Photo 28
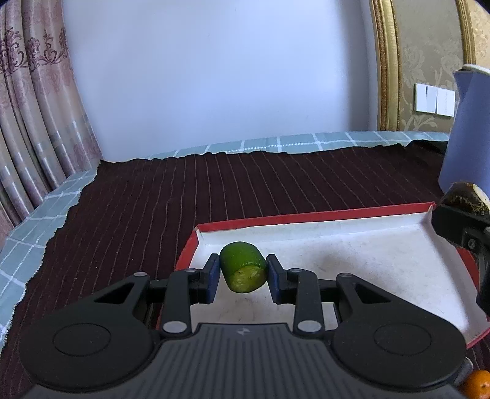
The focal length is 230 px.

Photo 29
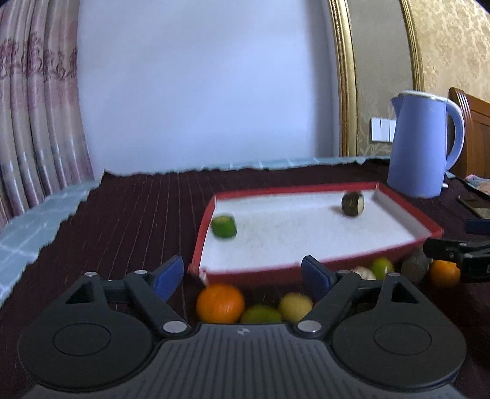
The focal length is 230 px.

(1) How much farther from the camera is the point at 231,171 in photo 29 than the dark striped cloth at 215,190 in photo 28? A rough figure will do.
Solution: 24 cm
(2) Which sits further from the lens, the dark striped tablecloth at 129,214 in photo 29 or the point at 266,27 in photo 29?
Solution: The point at 266,27 in photo 29
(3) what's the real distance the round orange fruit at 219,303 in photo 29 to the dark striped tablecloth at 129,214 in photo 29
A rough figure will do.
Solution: 32 cm
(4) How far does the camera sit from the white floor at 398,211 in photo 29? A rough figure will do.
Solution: 33 cm
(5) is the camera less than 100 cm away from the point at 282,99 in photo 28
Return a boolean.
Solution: True
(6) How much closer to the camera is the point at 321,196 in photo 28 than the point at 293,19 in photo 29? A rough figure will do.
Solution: 37 cm
